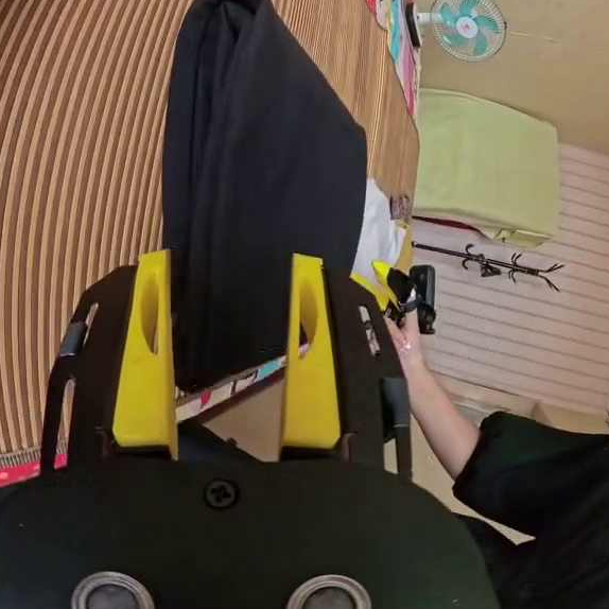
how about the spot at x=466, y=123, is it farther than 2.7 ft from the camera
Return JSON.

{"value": true}

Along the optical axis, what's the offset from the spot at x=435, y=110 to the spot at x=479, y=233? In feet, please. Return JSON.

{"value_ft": 1.1}

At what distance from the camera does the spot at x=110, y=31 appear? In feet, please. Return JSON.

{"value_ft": 0.4}

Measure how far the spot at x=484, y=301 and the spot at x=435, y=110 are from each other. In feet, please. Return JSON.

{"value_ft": 5.1}

